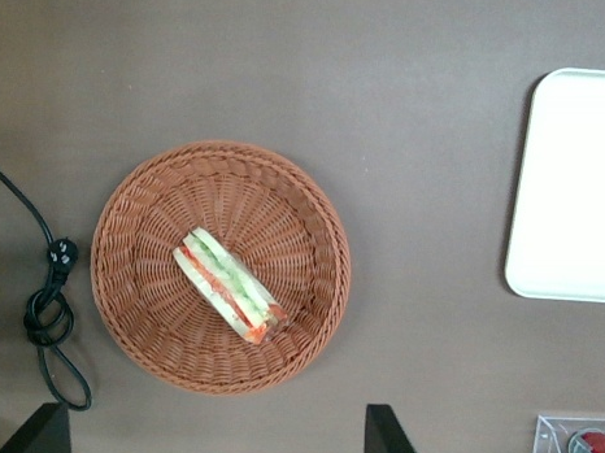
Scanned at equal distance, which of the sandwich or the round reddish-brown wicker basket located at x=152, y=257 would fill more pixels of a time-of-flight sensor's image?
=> the round reddish-brown wicker basket
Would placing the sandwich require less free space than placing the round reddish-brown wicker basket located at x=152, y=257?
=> yes
